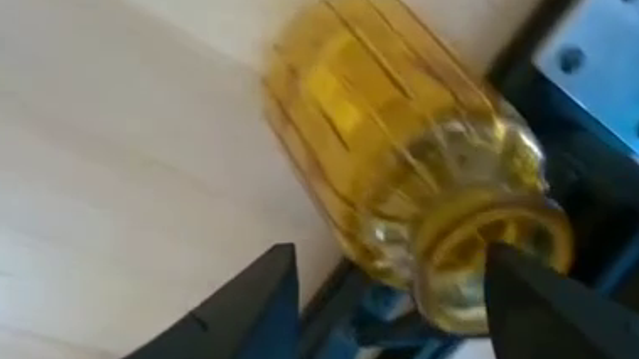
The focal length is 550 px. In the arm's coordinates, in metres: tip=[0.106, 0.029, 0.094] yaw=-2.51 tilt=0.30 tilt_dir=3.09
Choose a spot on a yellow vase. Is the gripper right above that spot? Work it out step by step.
Yellow vase: at (415, 152)
Where the gripper would land: (373, 230)
Error right in the image ≈ 0.011 m
Error up in the image ≈ 0.015 m
Image right, in the arm's axes = (cos(yaw), sin(yaw)) = (cos(-2.51), sin(-2.51)) = (-0.807, -0.590)
Image up, in the arm's axes = (-sin(yaw), cos(yaw)) = (0.590, -0.807)
Move = error right × image right + error up × image up = 0.011 × (-0.807, -0.590) + 0.015 × (0.590, -0.807) = (0.000, -0.019) m
New position = tip + move = (0.106, 0.029) + (0.000, -0.019) = (0.106, 0.010) m
Length of the move = √(0.000² + (-0.019)²) = 0.019 m
Lined up (within 0.02 m)? 0.019 < 0.02, so yes
